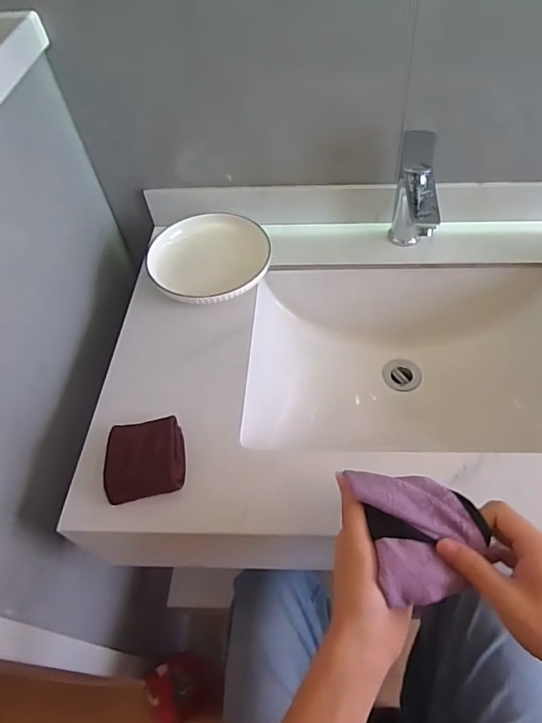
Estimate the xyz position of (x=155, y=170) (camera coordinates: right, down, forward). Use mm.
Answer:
(-180, -301, 781)

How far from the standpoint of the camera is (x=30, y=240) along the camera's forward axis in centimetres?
59.3

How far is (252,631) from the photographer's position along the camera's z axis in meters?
0.70

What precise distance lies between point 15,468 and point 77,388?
14.1 cm

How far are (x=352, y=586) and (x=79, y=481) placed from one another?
12.79 inches

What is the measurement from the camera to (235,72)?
29.31 inches

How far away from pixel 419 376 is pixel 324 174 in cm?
37.9

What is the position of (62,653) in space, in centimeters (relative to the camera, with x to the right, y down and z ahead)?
(-26.7, 37.6, 64.1)

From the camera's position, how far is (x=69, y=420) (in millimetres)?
668

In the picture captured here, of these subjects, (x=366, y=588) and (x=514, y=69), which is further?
(x=514, y=69)

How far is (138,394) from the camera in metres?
0.60

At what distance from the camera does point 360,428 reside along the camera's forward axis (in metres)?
0.63

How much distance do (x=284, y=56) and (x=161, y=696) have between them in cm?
104.7

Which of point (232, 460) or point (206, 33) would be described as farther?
point (206, 33)

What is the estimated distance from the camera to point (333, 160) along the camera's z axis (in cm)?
81.1

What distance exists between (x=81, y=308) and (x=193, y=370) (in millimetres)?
208

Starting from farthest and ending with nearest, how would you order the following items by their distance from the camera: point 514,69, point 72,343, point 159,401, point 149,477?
point 514,69 → point 72,343 → point 159,401 → point 149,477

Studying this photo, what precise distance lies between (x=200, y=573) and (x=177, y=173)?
2.335 feet

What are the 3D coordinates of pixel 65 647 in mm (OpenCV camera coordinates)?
(-265, 372, 647)

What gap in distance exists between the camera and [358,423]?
0.64 meters

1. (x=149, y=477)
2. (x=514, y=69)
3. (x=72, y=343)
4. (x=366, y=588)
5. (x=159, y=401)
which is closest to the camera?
(x=366, y=588)

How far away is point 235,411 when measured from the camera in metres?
0.59
